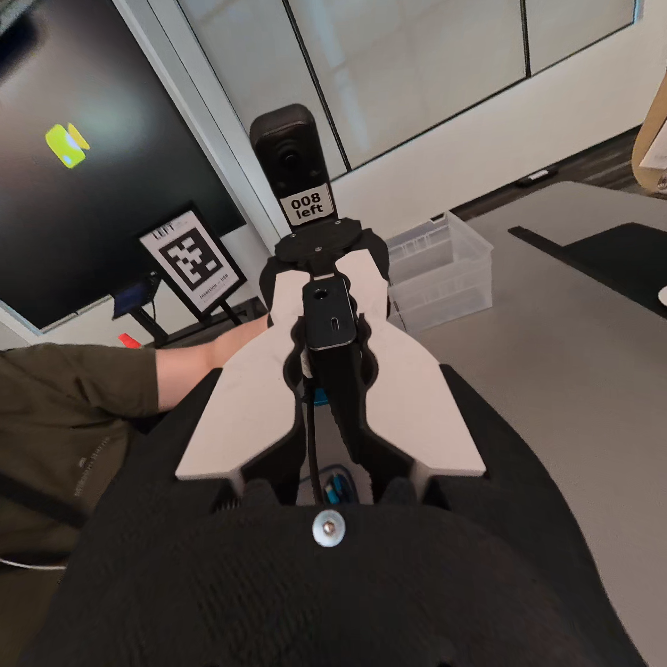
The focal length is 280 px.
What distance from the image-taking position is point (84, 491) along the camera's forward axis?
35.5 cm

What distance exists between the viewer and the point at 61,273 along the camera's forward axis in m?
1.605

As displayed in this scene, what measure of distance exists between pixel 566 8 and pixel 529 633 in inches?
138.09

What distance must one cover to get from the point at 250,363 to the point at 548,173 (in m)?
3.261

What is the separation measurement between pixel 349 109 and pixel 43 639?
9.942 ft

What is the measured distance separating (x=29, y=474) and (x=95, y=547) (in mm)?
436

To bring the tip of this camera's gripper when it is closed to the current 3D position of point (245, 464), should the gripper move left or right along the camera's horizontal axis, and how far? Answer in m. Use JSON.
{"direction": "left", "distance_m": 0.019}

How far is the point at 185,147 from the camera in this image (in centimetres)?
123.5

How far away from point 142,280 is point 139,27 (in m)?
1.688

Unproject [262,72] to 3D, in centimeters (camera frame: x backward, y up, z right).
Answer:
(-224.7, 209.9, -57.0)

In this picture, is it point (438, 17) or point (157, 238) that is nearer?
point (157, 238)

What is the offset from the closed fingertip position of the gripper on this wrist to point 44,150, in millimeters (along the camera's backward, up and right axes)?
(-1116, 815, -1302)

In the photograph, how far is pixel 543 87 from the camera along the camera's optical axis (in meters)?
2.213

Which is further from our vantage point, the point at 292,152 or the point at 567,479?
the point at 567,479

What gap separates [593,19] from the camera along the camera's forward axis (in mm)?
2039

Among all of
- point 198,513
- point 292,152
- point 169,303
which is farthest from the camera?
point 169,303

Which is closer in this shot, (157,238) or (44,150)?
(157,238)

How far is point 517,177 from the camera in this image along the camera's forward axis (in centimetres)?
254.6

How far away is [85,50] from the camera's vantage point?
1.066 meters

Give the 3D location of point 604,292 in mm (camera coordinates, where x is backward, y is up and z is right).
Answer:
(-360, 53, 349)

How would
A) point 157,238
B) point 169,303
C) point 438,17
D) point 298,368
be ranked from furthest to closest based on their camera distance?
point 169,303 > point 438,17 > point 157,238 > point 298,368

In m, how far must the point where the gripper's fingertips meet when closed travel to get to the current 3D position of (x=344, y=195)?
2.850

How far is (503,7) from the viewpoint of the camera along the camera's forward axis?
2.020 meters

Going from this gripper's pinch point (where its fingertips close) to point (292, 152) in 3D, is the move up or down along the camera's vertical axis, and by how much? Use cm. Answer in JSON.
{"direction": "up", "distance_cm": 11.4}

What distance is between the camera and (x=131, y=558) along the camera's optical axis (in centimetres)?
5.0

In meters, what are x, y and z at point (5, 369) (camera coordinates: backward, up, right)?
(-0.356, -0.046, -0.417)

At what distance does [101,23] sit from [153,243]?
0.961 m
